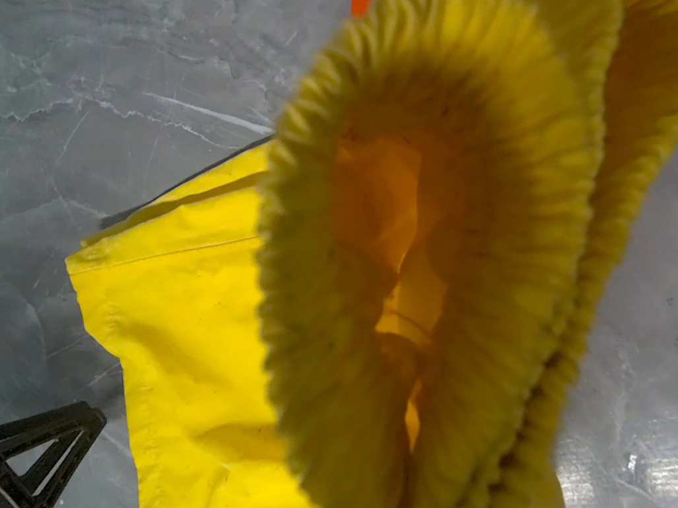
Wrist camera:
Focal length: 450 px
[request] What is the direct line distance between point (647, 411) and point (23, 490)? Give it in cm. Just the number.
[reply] 42.0
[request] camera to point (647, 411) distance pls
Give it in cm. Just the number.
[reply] 23.5
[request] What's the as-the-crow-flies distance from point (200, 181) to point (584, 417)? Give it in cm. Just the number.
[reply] 32.2
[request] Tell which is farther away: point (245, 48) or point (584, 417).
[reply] point (245, 48)
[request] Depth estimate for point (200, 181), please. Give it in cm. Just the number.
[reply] 37.7
